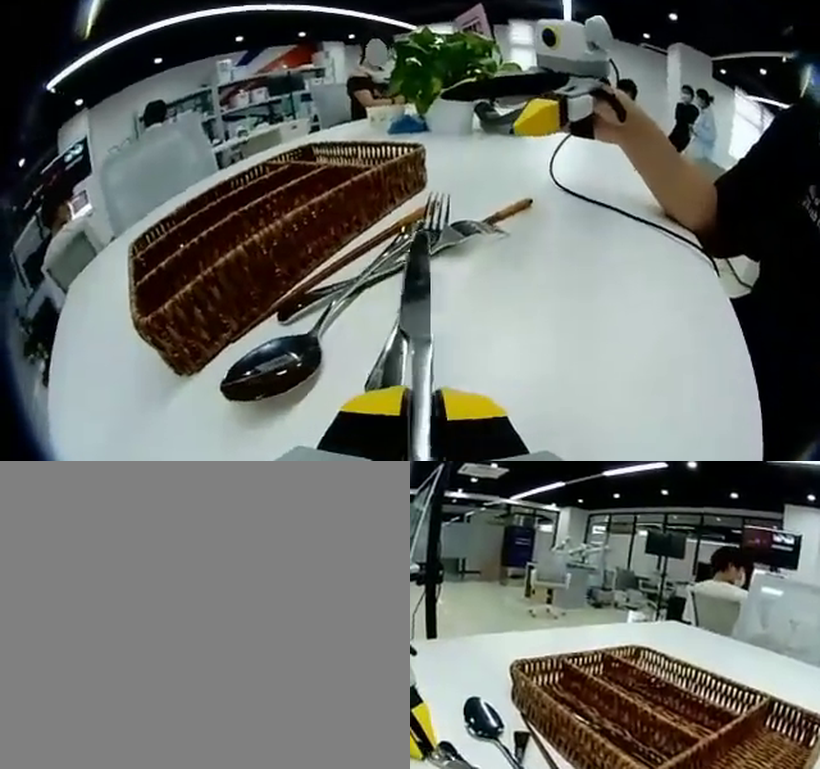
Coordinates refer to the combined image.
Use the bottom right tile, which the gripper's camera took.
Query: From where the camera stands, is the basket at pixel (670, 744) or the spot at pixel (458, 512) closer? Return JSON.
Result: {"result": "basket at pixel (670, 744)"}
Query: which is deeper the spot at pixel (683, 509) or the spot at pixel (589, 733)
Return JSON.
Result: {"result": "spot at pixel (683, 509)"}
Query: Checking: how far is the spot at pixel (497, 565) from my camera right now, in cm? Return JSON.
Result: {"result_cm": 561}
Query: closest to cam between the spot at pixel (789, 508) and the spot at pixel (492, 506)? Return JSON.
Result: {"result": "spot at pixel (789, 508)"}
Query: What is the depth value of the spot at pixel (715, 542), in cm? Return JSON.
Result: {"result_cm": 534}
Query: how far the spot at pixel (715, 542) from the basket at pixel (670, 744)
Answer in cm. Return JSON.
Result: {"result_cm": 559}
